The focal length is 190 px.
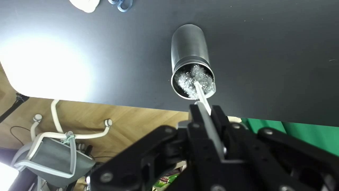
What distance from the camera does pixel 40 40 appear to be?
0.582m

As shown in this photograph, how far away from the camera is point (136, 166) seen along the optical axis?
0.090 m

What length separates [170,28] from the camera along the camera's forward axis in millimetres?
548

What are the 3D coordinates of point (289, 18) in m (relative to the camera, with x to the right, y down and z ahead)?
(0.317, -0.208, 0.520)

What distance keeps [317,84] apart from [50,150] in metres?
1.533

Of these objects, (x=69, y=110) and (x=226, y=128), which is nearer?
(x=226, y=128)

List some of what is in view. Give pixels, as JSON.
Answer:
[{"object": "white round lid", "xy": [86, 4]}, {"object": "handle", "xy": [203, 98]}]

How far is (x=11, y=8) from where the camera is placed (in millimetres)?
532

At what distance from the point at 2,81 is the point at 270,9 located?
1.882 meters

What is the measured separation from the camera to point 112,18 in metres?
0.537

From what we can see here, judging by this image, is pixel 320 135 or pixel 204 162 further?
pixel 320 135

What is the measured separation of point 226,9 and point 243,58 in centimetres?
15.6

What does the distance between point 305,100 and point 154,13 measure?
582 millimetres

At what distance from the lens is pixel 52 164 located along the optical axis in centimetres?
130.6

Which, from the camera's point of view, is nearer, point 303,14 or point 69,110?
point 303,14

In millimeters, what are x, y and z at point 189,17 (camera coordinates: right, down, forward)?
(50, -215, 527)

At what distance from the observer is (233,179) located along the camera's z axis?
3.31 inches

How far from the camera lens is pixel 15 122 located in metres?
1.843
